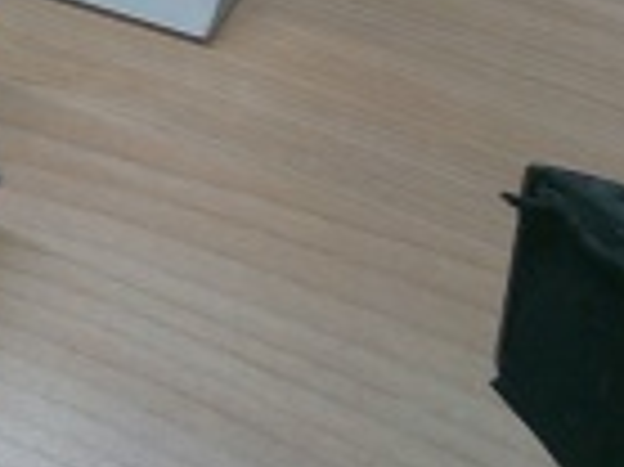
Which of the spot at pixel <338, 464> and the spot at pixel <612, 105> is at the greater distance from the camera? the spot at pixel <612, 105>
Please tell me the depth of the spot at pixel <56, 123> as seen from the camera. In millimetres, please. 207 millimetres
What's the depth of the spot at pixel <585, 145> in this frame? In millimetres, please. 214 millimetres
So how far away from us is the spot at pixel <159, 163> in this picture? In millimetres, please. 203 millimetres
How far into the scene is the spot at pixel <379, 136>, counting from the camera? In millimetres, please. 211 millimetres
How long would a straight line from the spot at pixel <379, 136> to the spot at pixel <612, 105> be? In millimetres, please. 49 millimetres
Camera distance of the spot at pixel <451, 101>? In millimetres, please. 219 millimetres
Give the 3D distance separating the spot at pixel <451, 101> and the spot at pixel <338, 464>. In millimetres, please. 86 millimetres
